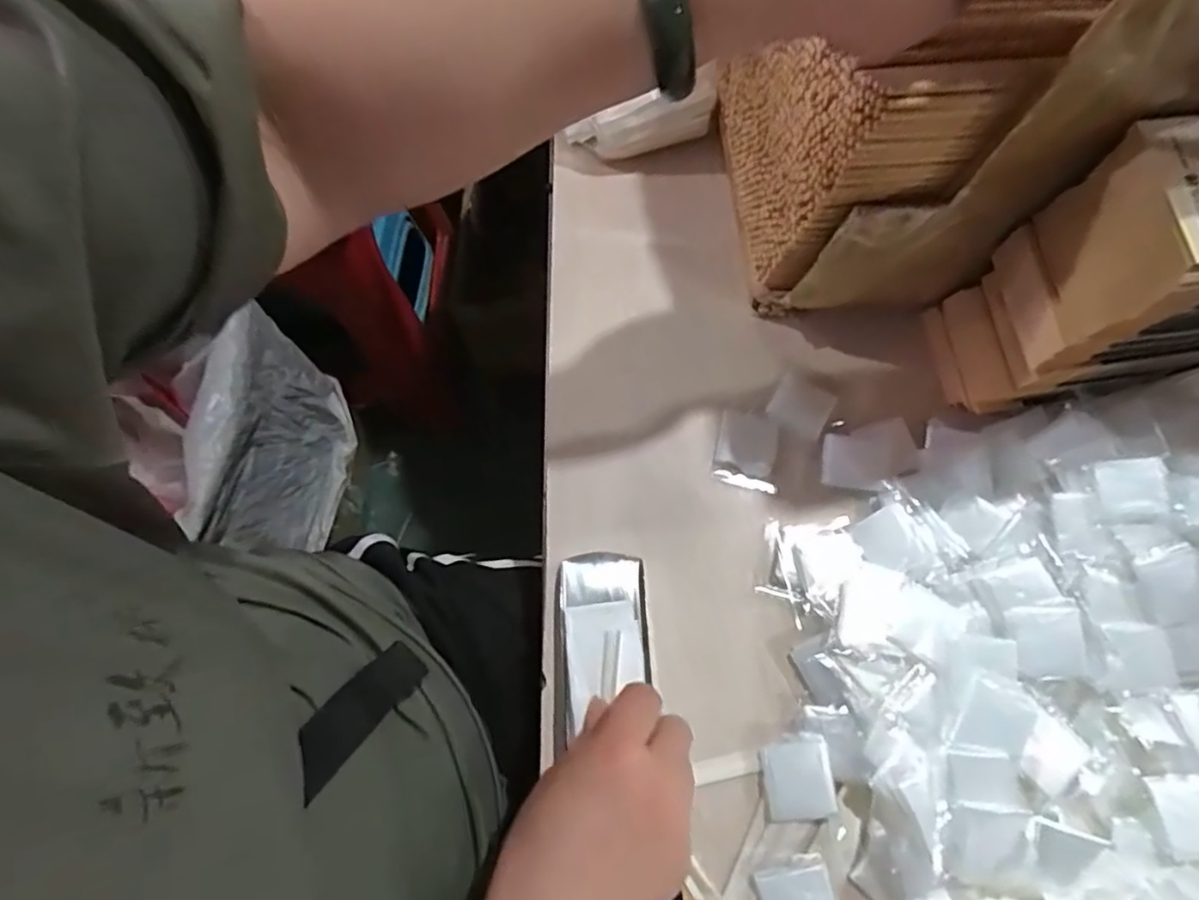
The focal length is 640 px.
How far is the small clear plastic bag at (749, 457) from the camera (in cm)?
44.6
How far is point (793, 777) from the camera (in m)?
0.368
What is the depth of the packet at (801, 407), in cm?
45.6
